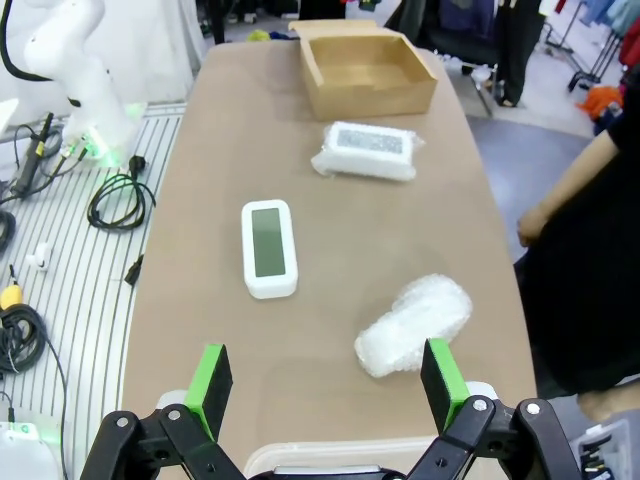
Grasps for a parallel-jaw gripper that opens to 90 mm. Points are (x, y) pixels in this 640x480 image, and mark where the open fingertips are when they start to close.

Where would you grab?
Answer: [[239, 255], [300, 248]]

